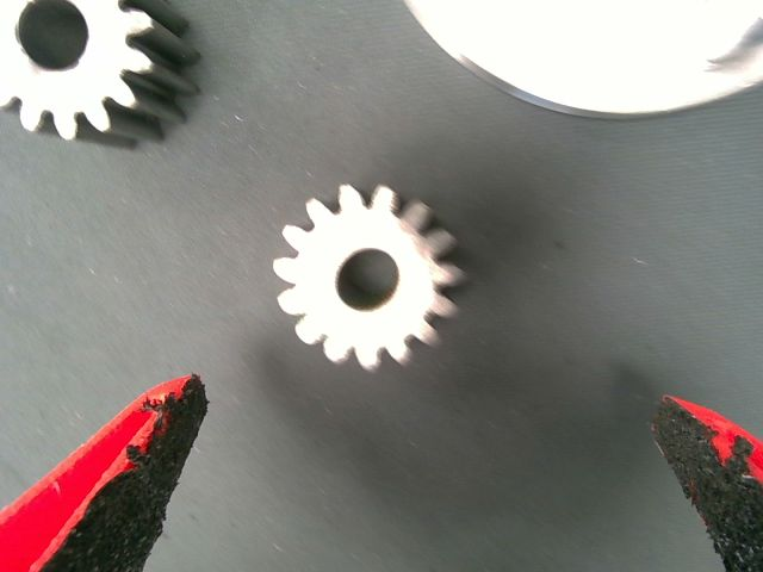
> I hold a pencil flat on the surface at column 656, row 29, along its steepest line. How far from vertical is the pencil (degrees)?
89
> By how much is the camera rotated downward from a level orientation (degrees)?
80
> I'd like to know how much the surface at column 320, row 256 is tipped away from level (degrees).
5
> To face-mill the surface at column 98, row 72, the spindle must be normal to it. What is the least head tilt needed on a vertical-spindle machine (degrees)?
1
